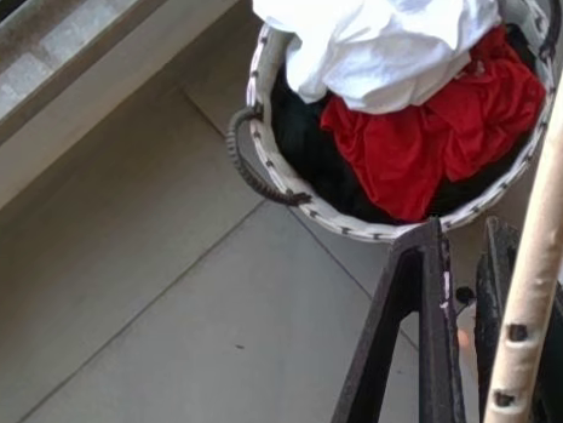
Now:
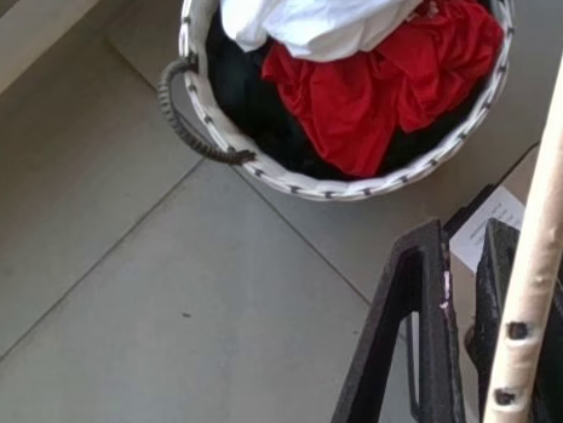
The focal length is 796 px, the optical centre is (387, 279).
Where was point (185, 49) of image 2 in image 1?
[252, 99]
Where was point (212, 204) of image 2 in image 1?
[268, 243]
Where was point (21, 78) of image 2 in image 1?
[102, 122]
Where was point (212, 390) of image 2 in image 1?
[260, 420]
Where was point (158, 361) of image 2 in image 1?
[211, 389]
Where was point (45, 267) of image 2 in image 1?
[113, 296]
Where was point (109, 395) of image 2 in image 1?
[164, 419]
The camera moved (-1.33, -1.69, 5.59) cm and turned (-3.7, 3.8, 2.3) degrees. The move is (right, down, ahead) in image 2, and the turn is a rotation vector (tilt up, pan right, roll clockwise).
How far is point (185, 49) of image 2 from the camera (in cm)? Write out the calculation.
Same point in image 1: (252, 99)
Lens distortion: small
With the camera's turn undone = (252, 99) rotated by (3.7, -3.8, -2.3) degrees = (186, 48)
Disparity in x = 186 - 185 = 1 px, too small to triangulate
Depth: about 84.2 cm
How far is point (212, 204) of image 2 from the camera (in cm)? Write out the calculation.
Same point in image 1: (268, 243)
Lens distortion: small
With the camera's turn undone = (268, 243) rotated by (3.7, -3.8, -2.3) degrees = (210, 196)
Disparity in y = 196 - 204 = -8 px, too small to triangulate
Depth: about 117.0 cm
